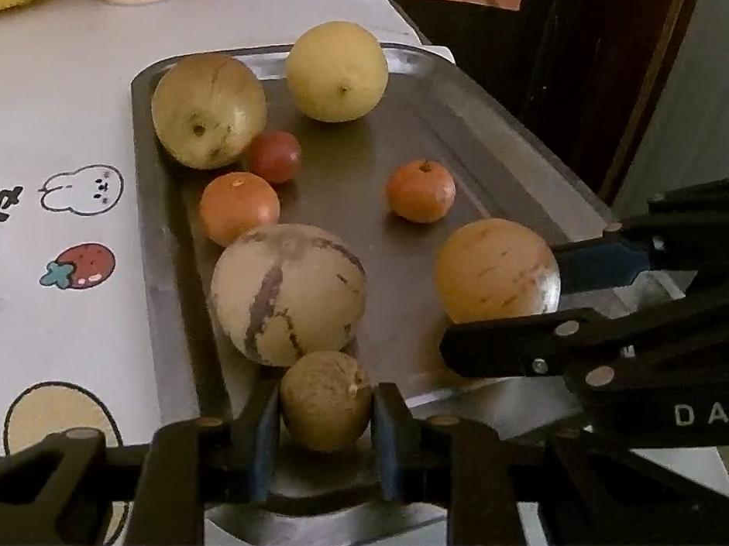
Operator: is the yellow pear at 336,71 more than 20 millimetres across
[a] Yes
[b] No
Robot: a
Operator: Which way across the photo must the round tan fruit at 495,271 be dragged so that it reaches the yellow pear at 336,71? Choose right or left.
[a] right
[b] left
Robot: b
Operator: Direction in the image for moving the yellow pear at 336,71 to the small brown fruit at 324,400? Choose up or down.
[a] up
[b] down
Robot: b
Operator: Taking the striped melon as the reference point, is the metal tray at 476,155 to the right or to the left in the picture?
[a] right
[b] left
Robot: a
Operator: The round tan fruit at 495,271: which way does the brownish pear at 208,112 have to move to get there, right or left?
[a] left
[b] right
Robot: b
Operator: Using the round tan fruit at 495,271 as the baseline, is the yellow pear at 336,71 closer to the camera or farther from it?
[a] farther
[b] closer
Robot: a
